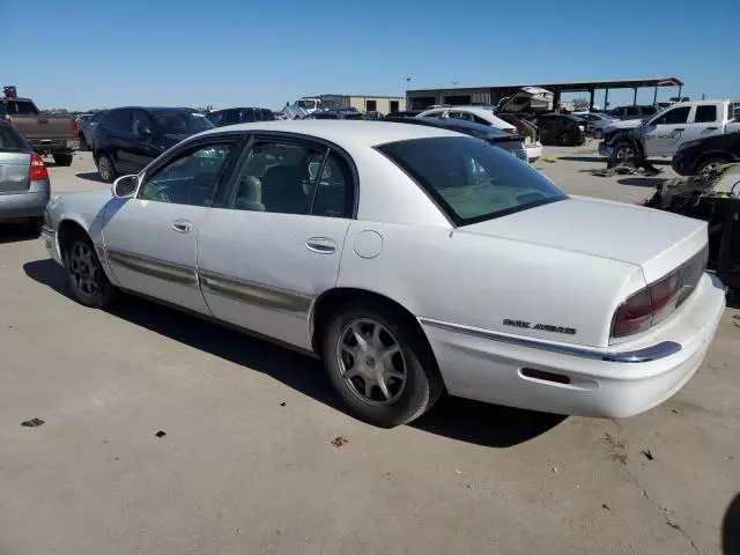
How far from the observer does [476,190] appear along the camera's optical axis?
3283 mm

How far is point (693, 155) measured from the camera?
11914 mm

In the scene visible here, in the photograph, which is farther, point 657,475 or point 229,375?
point 229,375

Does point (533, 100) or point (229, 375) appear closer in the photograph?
point (229, 375)

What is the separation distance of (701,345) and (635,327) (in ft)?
1.79

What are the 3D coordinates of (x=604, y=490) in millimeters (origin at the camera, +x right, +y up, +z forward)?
(1043, -950, 2709)

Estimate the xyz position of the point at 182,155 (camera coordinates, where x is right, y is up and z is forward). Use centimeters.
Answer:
(-130, 84, 421)

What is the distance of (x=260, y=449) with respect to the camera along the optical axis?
3.06 m

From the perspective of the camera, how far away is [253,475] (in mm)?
2848

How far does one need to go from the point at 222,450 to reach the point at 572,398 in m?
1.71

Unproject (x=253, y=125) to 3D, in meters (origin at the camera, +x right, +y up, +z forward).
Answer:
(-0.76, 0.99, 3.96)

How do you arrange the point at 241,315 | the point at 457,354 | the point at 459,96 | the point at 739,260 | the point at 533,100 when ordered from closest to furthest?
the point at 457,354 < the point at 241,315 < the point at 739,260 < the point at 533,100 < the point at 459,96

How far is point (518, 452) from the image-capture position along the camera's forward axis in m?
3.02

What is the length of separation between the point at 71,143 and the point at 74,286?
13594 millimetres

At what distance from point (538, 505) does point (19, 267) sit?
6128 millimetres

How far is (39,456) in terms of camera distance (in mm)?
3014

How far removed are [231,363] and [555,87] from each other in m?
44.9

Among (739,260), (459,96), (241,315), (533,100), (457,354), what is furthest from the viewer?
(459,96)

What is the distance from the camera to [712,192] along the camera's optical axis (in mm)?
5250

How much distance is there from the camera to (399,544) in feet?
7.90

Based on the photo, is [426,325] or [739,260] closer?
[426,325]

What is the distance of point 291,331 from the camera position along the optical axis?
136 inches

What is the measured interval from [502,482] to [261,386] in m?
1.60
